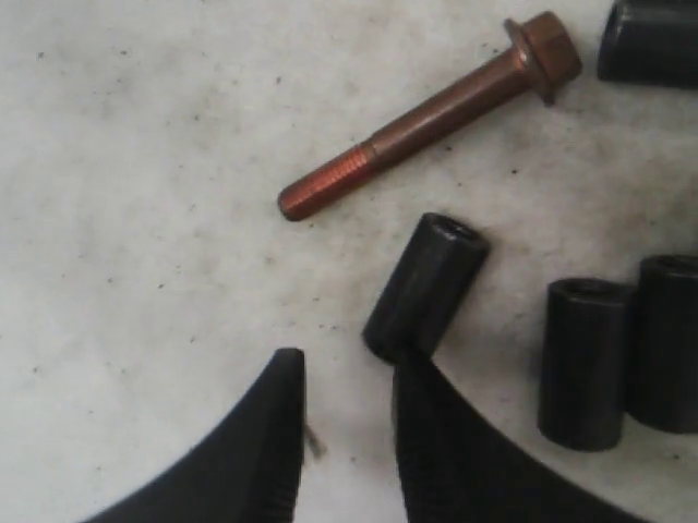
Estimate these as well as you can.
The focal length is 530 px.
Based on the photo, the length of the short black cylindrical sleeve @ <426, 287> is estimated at 1.5 inches.
